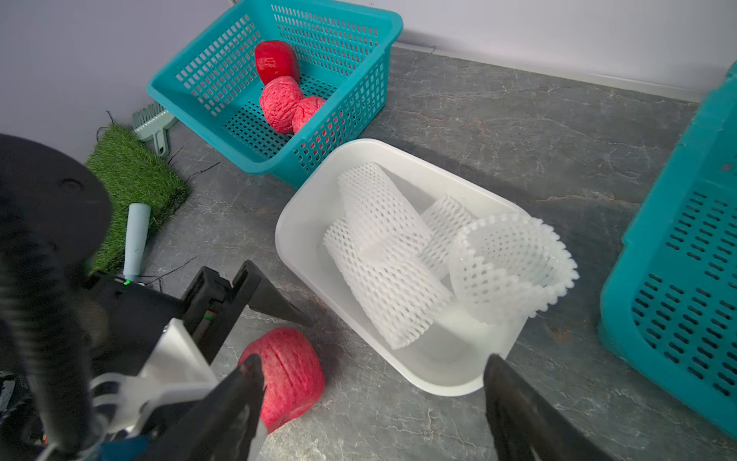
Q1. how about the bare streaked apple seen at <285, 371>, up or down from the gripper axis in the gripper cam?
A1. down

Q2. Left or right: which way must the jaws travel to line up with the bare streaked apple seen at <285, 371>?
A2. left

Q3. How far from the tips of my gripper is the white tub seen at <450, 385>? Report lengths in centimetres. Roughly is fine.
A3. 13 cm

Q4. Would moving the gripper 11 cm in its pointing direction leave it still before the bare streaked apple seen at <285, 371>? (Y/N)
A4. N

